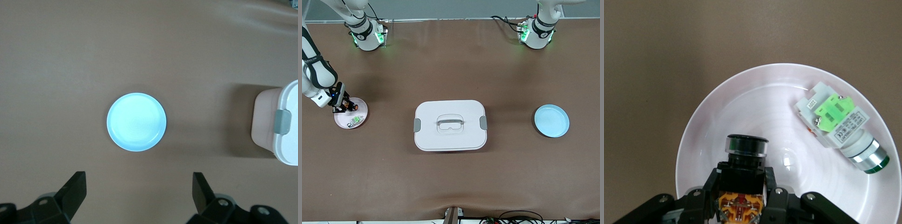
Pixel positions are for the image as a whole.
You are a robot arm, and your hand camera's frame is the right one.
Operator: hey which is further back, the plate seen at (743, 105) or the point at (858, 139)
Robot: the plate seen at (743, 105)
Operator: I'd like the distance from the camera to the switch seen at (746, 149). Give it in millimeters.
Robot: 132 millimeters
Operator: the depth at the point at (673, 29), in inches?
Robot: 7.6 inches
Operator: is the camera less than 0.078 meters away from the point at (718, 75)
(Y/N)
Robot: N
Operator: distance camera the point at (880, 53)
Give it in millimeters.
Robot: 183 millimeters
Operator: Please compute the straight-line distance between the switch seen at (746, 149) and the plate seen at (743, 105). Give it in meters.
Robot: 0.052 meters
